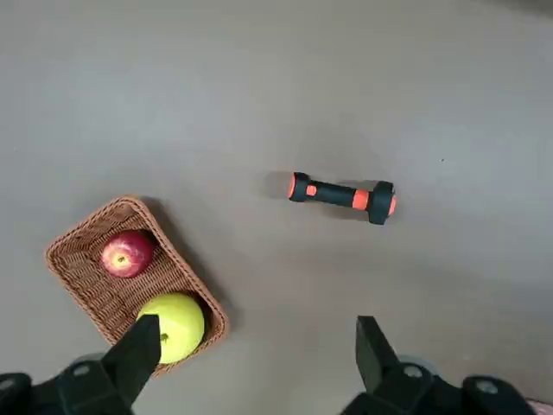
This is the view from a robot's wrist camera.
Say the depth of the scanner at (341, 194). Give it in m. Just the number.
0.550
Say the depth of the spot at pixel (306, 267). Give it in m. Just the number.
0.622
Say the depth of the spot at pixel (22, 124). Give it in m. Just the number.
0.566
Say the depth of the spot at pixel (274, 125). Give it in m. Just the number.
0.583
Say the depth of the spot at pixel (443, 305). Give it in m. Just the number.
0.641
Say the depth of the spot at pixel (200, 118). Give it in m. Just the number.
0.576
